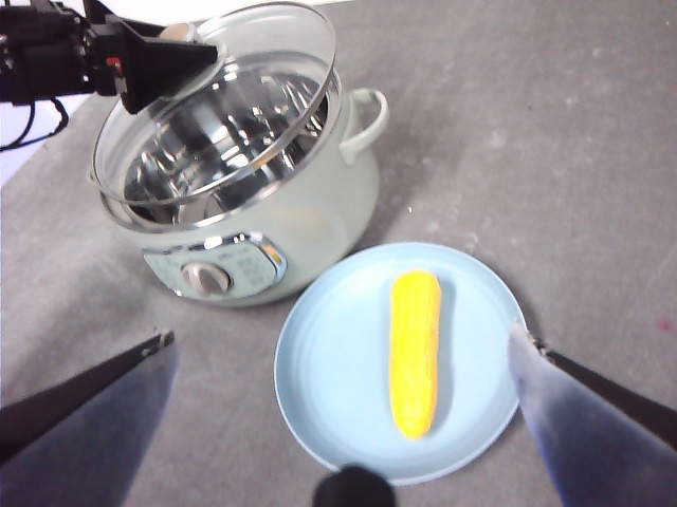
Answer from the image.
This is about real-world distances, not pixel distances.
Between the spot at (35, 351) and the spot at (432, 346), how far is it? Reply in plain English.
The estimated distance from the spot at (35, 351) to the spot at (432, 346) is 440 mm.

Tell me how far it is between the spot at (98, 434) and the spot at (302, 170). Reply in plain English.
Going straight from the spot at (98, 434) to the spot at (302, 170) covers 293 mm.

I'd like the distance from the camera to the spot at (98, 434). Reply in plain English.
From the viewpoint of this photo, the spot at (98, 434) is 92 mm away.

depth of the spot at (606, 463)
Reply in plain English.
The distance from the camera to the spot at (606, 463) comes out to 92 mm.

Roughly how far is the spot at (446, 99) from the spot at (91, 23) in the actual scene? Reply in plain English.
Going straight from the spot at (446, 99) to the spot at (91, 23) covers 377 mm.

